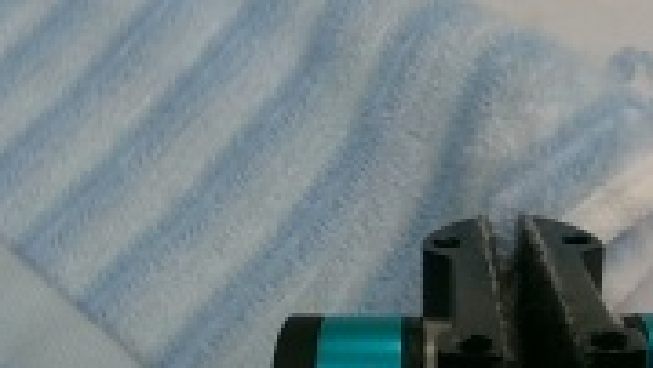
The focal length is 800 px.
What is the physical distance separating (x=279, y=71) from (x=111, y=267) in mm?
45

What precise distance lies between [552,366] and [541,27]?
0.297 ft

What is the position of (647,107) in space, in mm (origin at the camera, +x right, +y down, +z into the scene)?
(55, -13, 131)

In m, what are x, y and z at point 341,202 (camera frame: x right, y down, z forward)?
(0.003, 0.003, 0.121)

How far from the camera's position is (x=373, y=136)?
12.5 cm

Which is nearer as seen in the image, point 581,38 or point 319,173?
point 319,173

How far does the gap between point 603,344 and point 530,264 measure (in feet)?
0.064

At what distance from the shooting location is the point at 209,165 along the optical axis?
14.4 cm

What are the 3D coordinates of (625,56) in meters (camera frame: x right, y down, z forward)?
(0.056, -0.024, 0.145)

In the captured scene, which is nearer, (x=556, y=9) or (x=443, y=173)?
(x=443, y=173)

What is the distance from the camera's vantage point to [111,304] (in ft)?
0.445

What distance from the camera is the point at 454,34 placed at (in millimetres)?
126

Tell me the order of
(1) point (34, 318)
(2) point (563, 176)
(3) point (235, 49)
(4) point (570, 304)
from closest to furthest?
(4) point (570, 304)
(2) point (563, 176)
(1) point (34, 318)
(3) point (235, 49)

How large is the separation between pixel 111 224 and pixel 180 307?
0.023 m

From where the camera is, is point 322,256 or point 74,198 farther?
point 74,198

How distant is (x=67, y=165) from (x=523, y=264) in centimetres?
9.5

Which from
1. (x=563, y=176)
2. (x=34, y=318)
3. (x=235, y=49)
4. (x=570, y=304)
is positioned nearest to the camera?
(x=570, y=304)

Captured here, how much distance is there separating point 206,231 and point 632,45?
0.280 feet

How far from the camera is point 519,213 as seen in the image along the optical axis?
0.106 m

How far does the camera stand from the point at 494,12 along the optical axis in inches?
6.20

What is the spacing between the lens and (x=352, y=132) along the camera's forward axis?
128 mm

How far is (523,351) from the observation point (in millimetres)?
92

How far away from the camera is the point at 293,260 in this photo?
118 millimetres
